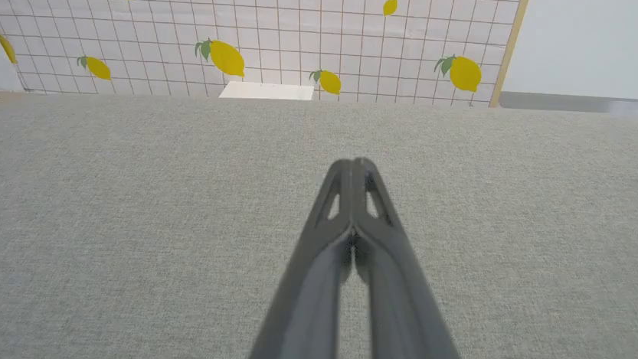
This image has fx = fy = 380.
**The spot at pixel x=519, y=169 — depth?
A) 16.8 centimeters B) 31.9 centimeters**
B

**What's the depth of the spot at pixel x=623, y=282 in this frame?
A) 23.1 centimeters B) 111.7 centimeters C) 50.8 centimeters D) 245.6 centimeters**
A

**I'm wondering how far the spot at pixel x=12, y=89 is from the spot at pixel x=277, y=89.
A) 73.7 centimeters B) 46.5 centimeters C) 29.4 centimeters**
A

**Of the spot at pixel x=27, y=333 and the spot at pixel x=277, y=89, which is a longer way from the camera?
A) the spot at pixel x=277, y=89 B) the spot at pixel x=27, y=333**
A

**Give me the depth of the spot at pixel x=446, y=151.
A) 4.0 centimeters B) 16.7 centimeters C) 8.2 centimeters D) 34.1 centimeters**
D

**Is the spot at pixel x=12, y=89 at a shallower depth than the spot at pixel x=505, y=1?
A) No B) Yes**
A

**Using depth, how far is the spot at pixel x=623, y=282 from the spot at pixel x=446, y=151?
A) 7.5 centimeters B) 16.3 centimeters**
B

